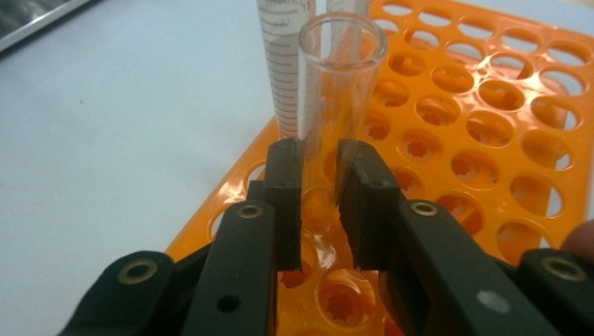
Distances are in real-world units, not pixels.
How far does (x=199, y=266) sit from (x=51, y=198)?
0.160 m

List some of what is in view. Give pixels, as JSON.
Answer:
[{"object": "clear glass test tube", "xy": [339, 84]}]

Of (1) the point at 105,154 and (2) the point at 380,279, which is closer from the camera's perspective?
(2) the point at 380,279

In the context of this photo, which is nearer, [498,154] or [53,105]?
[498,154]

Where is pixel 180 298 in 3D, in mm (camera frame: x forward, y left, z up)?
(63, 24, -28)

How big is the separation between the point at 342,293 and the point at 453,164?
72mm

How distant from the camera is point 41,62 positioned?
0.239 meters

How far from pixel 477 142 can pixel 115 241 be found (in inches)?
7.12

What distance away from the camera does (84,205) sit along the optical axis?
0.172 meters

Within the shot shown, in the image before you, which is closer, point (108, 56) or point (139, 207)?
point (139, 207)

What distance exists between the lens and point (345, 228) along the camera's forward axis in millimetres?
88

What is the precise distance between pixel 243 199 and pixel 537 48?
0.552 ft

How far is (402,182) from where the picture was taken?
12.2cm

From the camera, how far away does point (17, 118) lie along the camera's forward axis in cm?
20.9

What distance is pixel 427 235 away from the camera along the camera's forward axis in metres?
0.064

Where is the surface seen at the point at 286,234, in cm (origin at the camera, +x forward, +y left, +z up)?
(7.8, 0.3, -1.7)

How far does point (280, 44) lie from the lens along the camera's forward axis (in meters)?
0.076

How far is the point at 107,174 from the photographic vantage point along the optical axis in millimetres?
182
